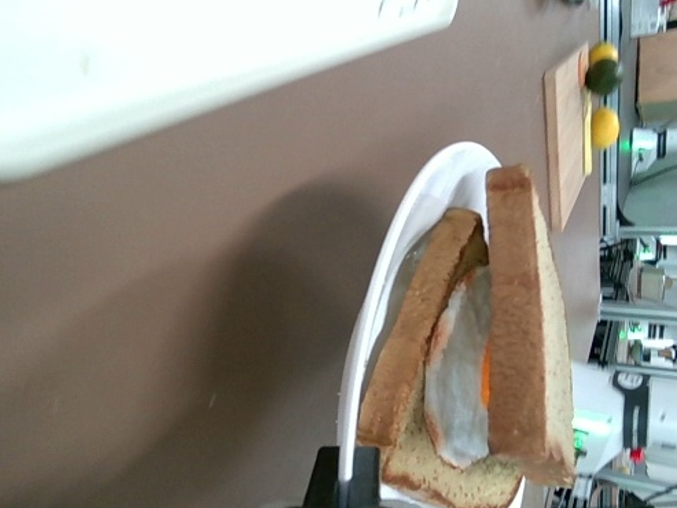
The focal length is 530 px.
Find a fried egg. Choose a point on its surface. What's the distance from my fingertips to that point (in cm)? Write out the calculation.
Where the fingertips would meet: pixel (347, 477), depth ≈ 16.4 cm
Fried egg: pixel (455, 382), depth ≈ 19.5 cm
Forward = object depth - fingertip depth = 19.5 - 16.4 = 3.1 cm
Right of the fingertips ≈ 3.8 cm
Down from the fingertips ≈ -2.3 cm
Total distance = √(forward² + right² + down²) = √(3.1² + 3.8² + (-2.3)²) = 5.4 cm
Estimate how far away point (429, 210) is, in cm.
21.8
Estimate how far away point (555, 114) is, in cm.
75.5
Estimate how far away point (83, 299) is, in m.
0.165
